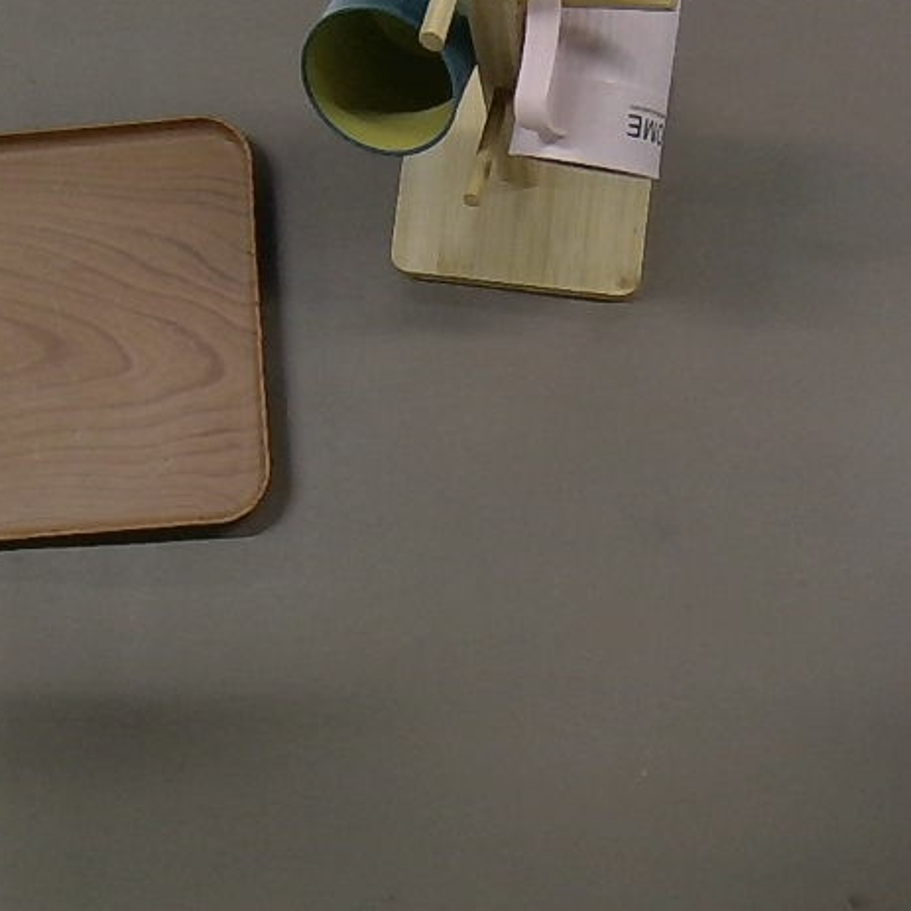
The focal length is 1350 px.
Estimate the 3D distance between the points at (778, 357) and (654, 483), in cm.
11.6
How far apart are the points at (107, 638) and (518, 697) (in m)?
0.261
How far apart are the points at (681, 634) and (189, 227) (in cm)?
41.3
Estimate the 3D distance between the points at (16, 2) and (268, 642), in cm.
45.2
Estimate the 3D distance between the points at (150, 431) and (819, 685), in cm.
45.1
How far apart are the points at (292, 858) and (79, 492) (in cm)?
26.6
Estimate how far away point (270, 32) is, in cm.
88.2
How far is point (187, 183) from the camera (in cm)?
87.2
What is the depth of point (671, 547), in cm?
85.5
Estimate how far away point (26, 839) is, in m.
0.832
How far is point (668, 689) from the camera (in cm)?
85.2
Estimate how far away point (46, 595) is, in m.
0.848
